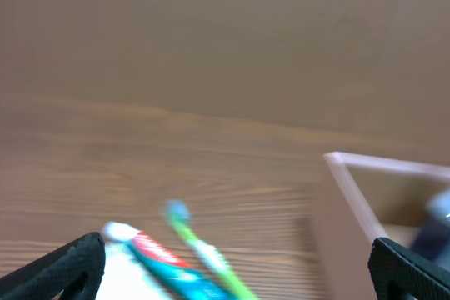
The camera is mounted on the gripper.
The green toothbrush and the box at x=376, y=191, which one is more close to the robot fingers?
The green toothbrush
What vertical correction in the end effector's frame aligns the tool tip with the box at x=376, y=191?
Down by 13.1 cm
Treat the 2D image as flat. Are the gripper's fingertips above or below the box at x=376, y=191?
Below
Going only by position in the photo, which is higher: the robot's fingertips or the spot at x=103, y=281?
The robot's fingertips
